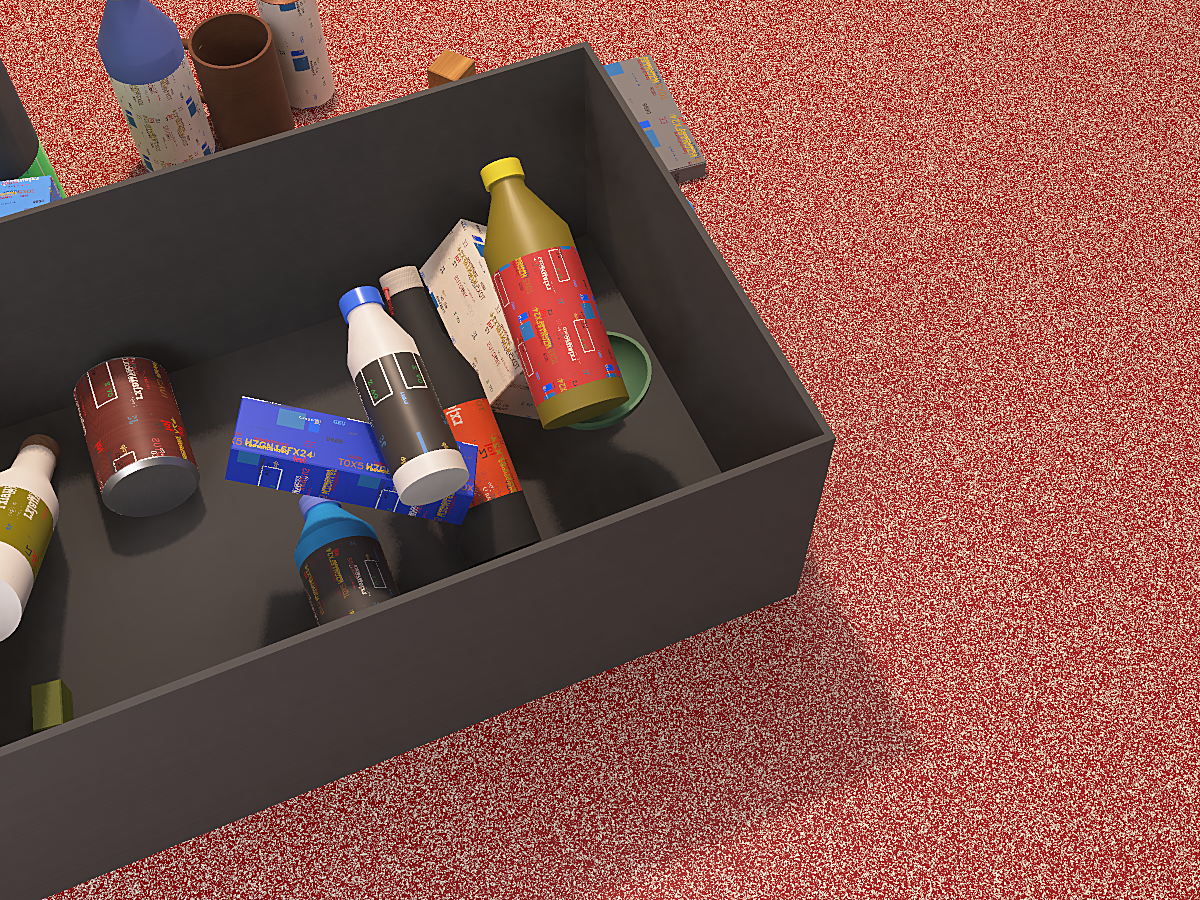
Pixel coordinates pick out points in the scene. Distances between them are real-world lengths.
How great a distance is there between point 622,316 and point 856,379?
8.17 inches

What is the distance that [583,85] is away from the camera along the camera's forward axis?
1.107 meters

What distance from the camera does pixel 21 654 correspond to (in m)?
1.039

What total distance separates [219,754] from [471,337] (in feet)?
1.259

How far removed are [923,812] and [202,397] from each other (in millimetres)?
661

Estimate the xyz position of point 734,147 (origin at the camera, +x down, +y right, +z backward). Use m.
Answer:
(-0.287, 0.128, -1.319)

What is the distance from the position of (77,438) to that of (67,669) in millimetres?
207

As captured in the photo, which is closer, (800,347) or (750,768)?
(750,768)

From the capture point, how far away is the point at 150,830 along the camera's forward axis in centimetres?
92.8

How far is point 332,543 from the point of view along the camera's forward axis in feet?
3.334

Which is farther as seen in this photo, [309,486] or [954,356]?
[954,356]

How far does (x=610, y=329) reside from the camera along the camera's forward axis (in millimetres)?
1200

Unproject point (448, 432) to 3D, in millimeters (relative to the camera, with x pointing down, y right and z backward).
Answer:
(-12, -102, -939)

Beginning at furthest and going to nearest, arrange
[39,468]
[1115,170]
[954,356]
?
[1115,170] → [954,356] → [39,468]

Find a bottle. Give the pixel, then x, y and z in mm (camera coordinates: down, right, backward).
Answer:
[470,423], at (-20, -96, -1033)

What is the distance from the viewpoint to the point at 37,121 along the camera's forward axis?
52.80 inches

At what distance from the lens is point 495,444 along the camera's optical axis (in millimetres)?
1041

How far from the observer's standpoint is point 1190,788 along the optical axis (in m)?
0.983
